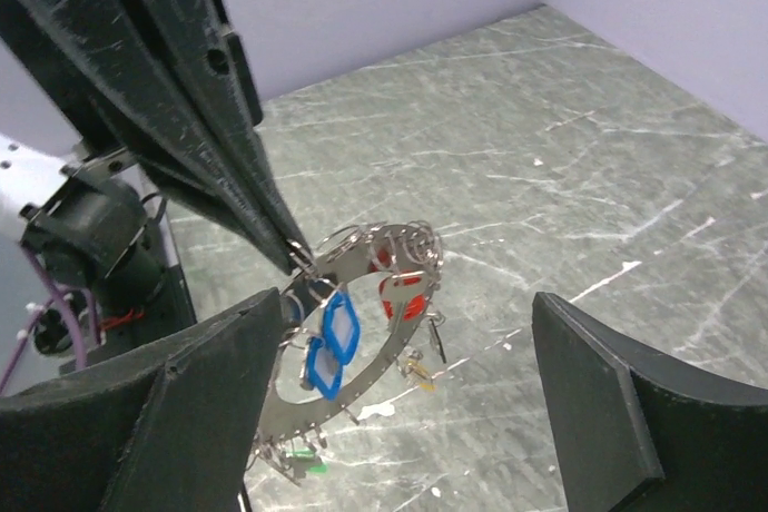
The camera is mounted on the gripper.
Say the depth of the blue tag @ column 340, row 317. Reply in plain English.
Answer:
The blue tag @ column 340, row 317 lies at roughly 20.1 cm from the camera.
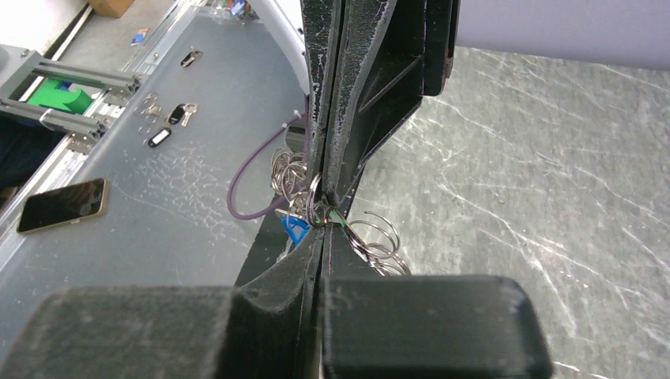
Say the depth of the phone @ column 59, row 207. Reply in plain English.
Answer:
The phone @ column 59, row 207 lies at roughly 57.8 cm from the camera.
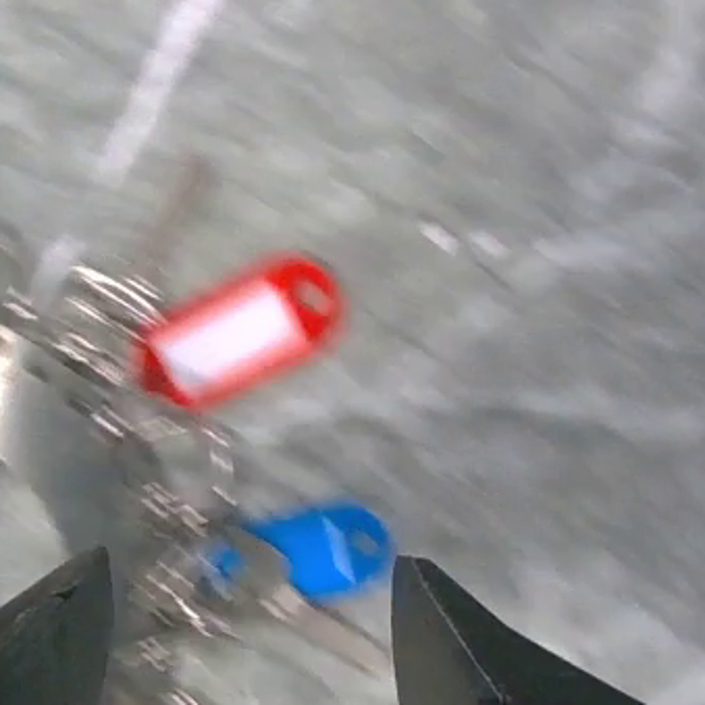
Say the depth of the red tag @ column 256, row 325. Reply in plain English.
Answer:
The red tag @ column 256, row 325 lies at roughly 20.1 cm from the camera.
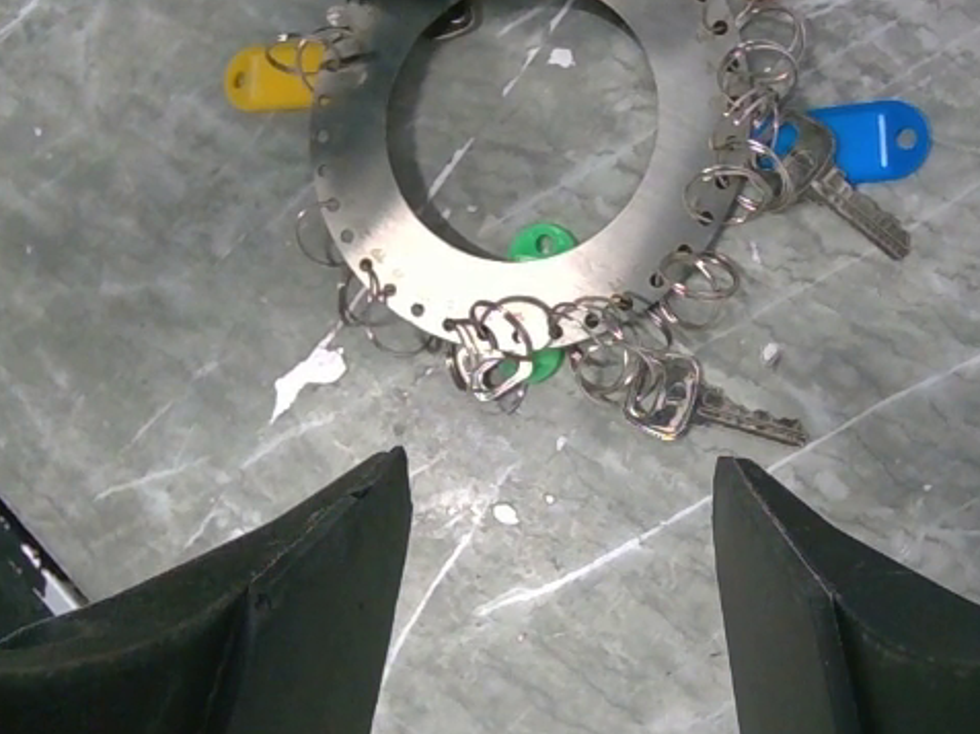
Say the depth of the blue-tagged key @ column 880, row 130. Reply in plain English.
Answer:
The blue-tagged key @ column 880, row 130 lies at roughly 24.4 cm from the camera.
